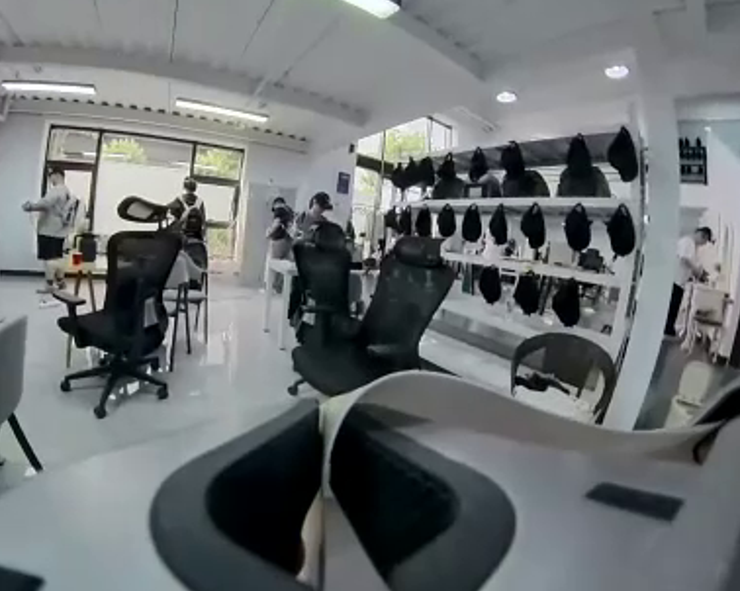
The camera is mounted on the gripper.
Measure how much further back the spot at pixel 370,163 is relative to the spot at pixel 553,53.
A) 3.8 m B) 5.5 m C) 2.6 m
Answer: A
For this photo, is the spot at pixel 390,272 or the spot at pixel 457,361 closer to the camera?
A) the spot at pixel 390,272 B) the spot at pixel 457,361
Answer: A
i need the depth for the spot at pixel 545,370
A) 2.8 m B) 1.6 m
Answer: B
